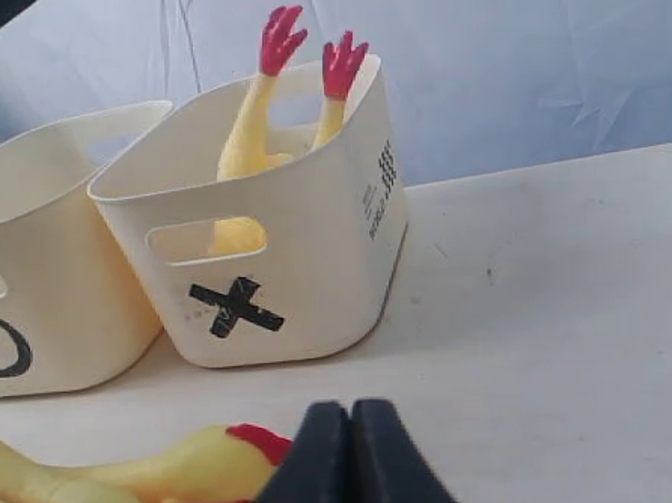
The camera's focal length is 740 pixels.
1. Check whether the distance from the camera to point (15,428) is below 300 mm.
no
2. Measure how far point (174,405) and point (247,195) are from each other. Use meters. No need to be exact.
Looks like 0.16 m.
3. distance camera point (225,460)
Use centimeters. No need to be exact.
Roughly 36 cm.
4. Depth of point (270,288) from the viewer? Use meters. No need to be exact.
About 0.46 m from the camera.
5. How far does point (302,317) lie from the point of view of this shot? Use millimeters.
466 mm.
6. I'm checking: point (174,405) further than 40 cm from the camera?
yes
